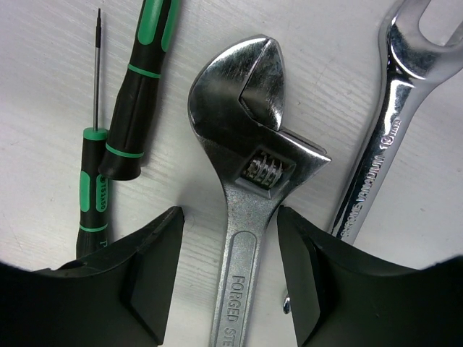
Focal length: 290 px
Would pushing the silver open-end wrench at [383, 159] away from the silver adjustable wrench at [246, 144] send it rightward in this image? Yes.
If a card slides sideways across the lens and the silver open-end wrench at [383, 159] is still visible after the silver adjustable wrench at [246, 144] is hidden, which side did the card come from, left or right? Left.
